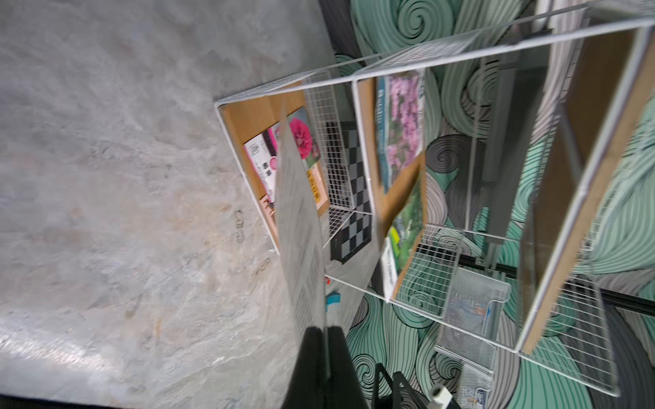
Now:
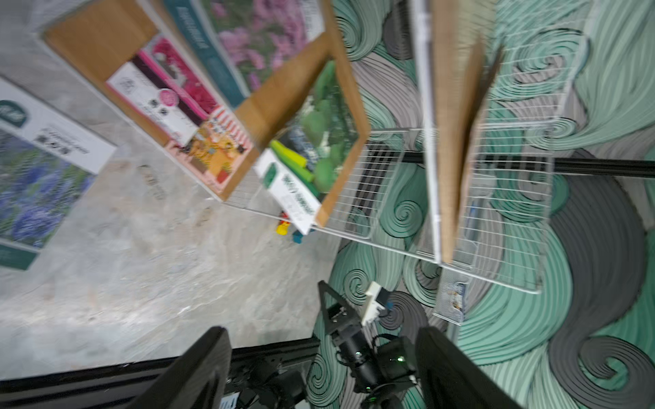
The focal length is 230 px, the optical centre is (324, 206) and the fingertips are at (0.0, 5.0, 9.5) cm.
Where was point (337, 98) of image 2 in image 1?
[418, 196]
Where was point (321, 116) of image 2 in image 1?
[410, 207]
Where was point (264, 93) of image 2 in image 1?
[394, 186]
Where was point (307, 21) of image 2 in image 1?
[418, 144]
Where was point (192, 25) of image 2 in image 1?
[381, 140]
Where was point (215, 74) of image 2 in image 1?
[381, 170]
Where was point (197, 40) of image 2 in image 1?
[380, 149]
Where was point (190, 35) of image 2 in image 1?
[378, 145]
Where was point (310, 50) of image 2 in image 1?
[414, 162]
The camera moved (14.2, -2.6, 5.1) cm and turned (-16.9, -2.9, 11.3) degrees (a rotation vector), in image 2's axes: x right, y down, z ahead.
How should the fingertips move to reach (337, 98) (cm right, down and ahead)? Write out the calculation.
Same point in image 1: (418, 196)
Lens distortion: small
Without the rotation = (418, 196) rotated by (16.9, 2.9, -11.3) degrees = (428, 102)
Parallax in x = 428 - 337 = 91 px
Pixels from centre = 428 - 324 = 104 px
Depth = (focal length * move right - pixels from centre * move ahead) / parallax = (230 * 14.2 - 104 * 5.1) / 91 = (3266 - 530.4) / 91 = 2735.6 / 91 = 30.1 cm
Right of the camera ~ 1.8 cm
Down from the camera ~ -13.3 cm
From the fingertips = (right, down, depth) - fingertips = (1.8, -13.3, 30.1) - (0.0, 5.0, 9.5) = (1.8, -18.3, 20.6) cm
If I closed now, would that point be between the fingertips? no
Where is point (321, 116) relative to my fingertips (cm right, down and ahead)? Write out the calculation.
Same point in image 1: (410, 207)
Lens distortion: small
Without the rotation = (410, 207) rotated by (16.9, 2.9, -11.3) degrees = (420, 117)
Parallax in x = 420 - 321 = 99 px
Pixels from centre = 420 - 324 = 96 px
Depth = (focal length * move right - pixels from centre * move ahead) / parallax = (230 * 14.2 - 96 * 5.1) / 99 = (3266 - 489.6) / 99 = 2776.4 / 99 = 28.0 cm
Right of the camera ~ -0.4 cm
Down from the camera ~ -10.4 cm
From the fingertips = (right, down, depth) - fingertips = (-0.4, -10.4, 28.0) - (0.0, 5.0, 9.5) = (-0.4, -15.4, 18.5) cm
If I closed now, would that point be between the fingertips? no
